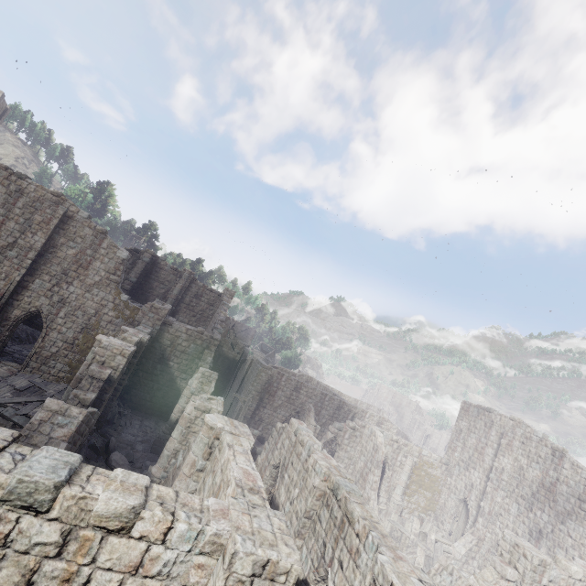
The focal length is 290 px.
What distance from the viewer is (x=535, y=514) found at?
20.9 meters

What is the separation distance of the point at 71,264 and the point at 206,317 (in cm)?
1417

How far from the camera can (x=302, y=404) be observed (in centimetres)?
2880

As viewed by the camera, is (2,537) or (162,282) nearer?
(2,537)

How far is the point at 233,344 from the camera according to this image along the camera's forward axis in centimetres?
4616

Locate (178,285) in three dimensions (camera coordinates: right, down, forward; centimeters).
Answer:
(-1243, -84, 3169)

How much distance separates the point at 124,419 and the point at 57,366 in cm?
652

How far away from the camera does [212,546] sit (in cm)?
477

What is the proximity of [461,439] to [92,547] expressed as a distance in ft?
106

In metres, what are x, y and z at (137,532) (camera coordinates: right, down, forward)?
(-2.36, 3.65, 4.46)

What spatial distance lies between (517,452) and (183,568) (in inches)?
1129

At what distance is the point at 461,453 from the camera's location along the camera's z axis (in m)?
27.9

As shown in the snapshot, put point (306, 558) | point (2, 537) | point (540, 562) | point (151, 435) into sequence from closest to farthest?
point (2, 537) < point (306, 558) < point (540, 562) < point (151, 435)

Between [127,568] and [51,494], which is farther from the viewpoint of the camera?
[127,568]

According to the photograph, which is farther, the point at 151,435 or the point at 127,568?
the point at 151,435

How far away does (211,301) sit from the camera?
109 feet

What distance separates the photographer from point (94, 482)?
15.0 feet

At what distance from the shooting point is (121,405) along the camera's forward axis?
20.3 metres

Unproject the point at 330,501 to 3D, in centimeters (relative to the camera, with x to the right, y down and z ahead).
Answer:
(123, 691, 973)

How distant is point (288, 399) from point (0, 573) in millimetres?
25627

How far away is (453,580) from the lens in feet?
37.3

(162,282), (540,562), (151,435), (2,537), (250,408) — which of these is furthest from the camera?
(162,282)

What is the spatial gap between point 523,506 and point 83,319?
35.2 meters
